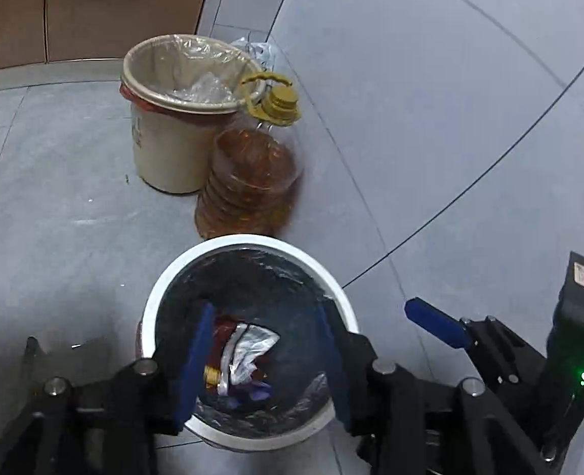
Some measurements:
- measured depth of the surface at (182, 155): 53.7 cm
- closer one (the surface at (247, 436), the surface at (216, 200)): The surface at (247, 436)
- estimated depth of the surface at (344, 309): 37.0 cm
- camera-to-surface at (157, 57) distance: 51.3 cm
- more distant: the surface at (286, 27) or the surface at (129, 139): The surface at (129, 139)
